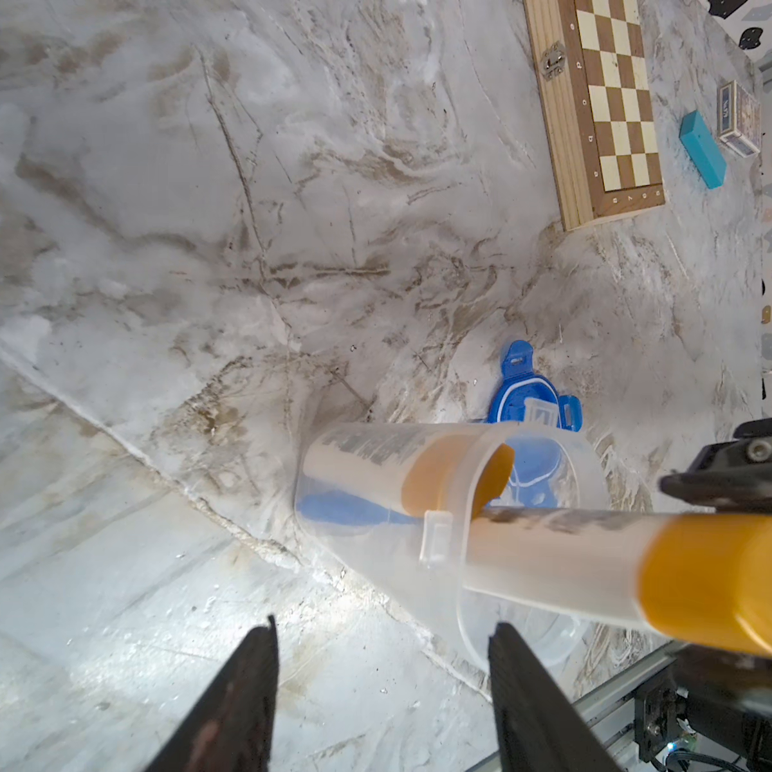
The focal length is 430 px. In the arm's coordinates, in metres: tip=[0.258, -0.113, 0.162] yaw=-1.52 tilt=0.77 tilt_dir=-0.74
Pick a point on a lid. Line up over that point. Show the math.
Lid: at (740, 577)
Spot straight below the gripper: (218, 519)
Offset right in the picture ≈ 0.062 m
Offset up in the picture ≈ 0.015 m, after correcting for the viewing angle (in raw pixels, the point is below the landing spot)
Picture right, in the arm's axes = (cos(yaw), sin(yaw)) = (cos(-1.52), sin(-1.52)) = (0.051, -0.999)
Picture up, in the arm's axes = (-sin(yaw), cos(yaw)) = (0.999, 0.051)
Move = offset right × picture right + offset up × picture up = 0.062 × (0.051, -0.999) + 0.015 × (0.999, 0.051) = (0.018, -0.061) m
Target = tip + move = (0.258, -0.113) + (0.018, -0.061) = (0.276, -0.174) m
Distance to move = √(0.018² + (-0.061)²) = 0.064 m
Lined up before moving (within 0.02 m)? 0.064 ≥ 0.02, so no
